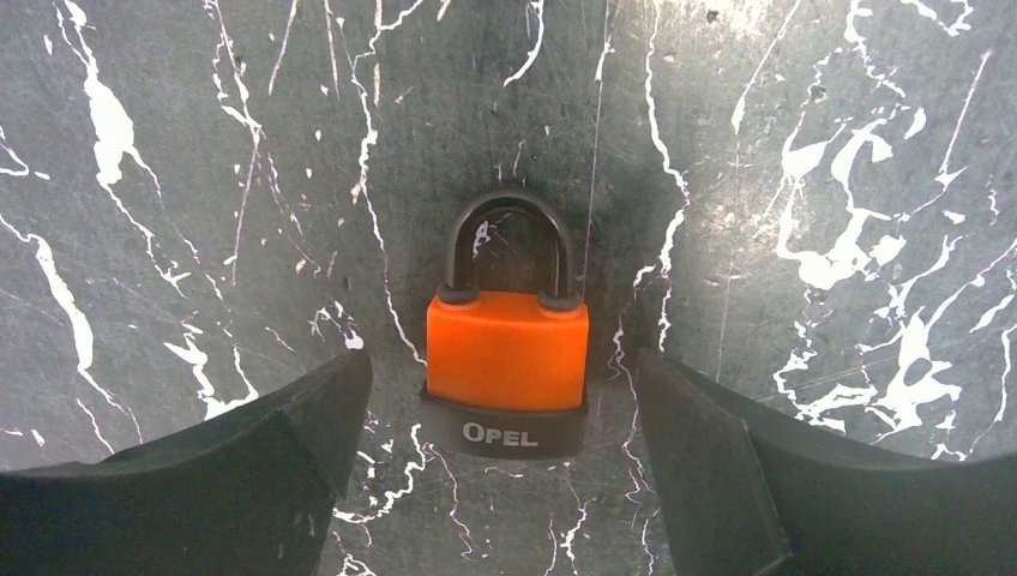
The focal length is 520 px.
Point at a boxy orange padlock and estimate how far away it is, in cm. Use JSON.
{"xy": [503, 395], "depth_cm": 13.5}
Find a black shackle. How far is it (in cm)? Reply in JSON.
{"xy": [510, 201], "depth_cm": 12.7}
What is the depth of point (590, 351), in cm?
15.3
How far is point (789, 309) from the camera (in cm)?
14.0
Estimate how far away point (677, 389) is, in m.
0.111
